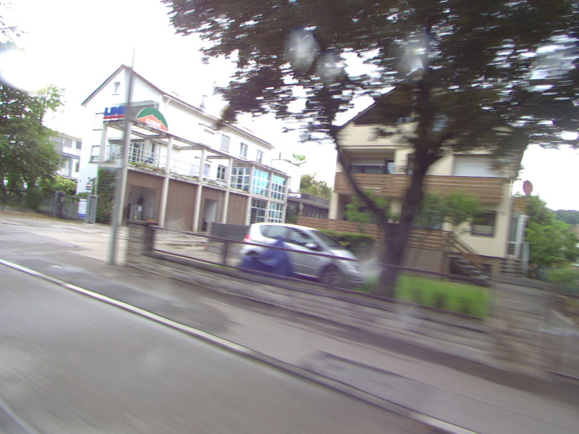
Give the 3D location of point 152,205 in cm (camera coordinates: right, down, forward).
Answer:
(-979, -78, 2531)

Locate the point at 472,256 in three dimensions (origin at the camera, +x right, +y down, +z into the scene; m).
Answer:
(8.97, 1.86, 17.67)

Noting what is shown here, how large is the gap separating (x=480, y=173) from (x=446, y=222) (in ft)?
12.8

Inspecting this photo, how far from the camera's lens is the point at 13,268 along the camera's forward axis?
723 cm

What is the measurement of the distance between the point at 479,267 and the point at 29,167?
1004 inches

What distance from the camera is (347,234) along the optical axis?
59.7 ft

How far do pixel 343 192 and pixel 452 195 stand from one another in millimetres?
6314

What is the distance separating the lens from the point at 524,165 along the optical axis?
9704mm

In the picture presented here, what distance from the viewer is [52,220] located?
20.4 meters

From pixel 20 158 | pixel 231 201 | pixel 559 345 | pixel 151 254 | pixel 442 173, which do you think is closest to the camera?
pixel 559 345

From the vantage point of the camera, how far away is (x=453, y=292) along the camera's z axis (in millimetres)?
11898

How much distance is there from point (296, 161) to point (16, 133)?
28.2 meters

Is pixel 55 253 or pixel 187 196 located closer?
pixel 55 253

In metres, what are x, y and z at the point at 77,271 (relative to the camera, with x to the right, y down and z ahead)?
(-4.55, 1.11, 7.53)

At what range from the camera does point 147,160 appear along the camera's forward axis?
2635 cm

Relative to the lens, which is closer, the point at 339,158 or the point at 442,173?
the point at 339,158

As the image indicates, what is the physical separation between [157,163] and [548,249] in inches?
1139

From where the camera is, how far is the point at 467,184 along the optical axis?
1748 centimetres

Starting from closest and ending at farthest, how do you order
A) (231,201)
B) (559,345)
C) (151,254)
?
(559,345)
(151,254)
(231,201)

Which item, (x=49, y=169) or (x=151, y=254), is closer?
(x=151, y=254)

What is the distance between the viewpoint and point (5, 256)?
8345 millimetres

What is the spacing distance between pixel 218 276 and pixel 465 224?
1467cm

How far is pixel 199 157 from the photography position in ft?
102
